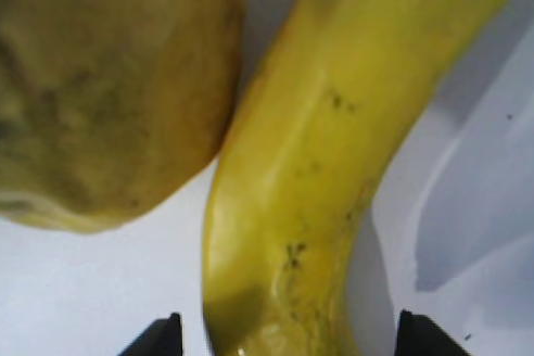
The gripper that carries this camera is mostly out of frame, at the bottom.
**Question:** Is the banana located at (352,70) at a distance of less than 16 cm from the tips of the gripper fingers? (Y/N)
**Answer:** Y

